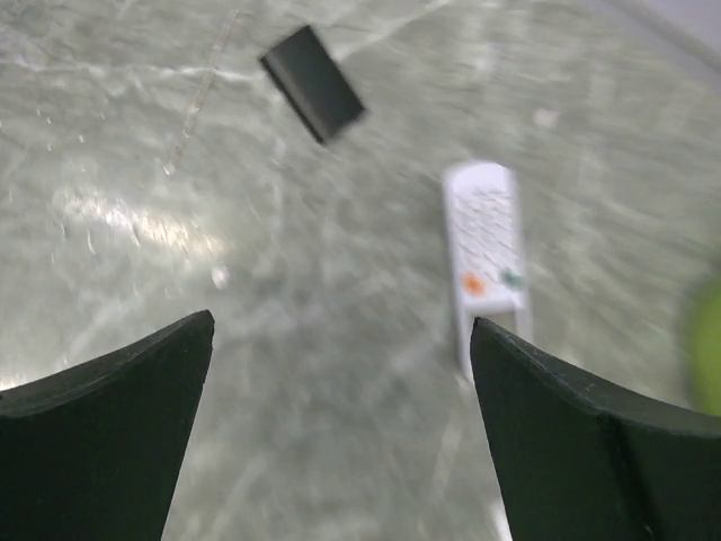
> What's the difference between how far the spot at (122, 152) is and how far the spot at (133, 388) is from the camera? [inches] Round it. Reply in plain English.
6in farther.
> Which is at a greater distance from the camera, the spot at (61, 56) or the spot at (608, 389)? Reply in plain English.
Looks like the spot at (61, 56).
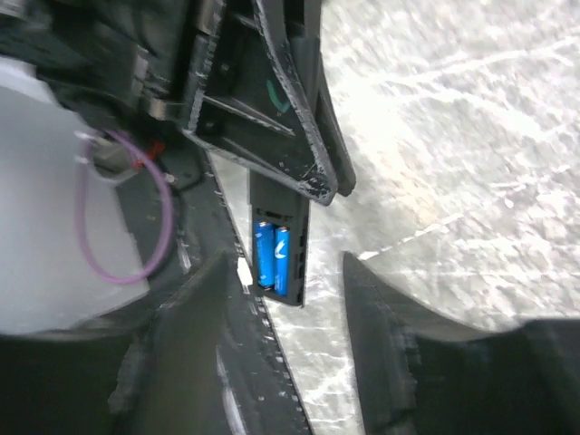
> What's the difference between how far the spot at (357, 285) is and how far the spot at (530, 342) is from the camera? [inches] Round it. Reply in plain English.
3in farther.
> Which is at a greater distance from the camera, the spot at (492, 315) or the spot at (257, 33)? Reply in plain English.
Looks like the spot at (492, 315).
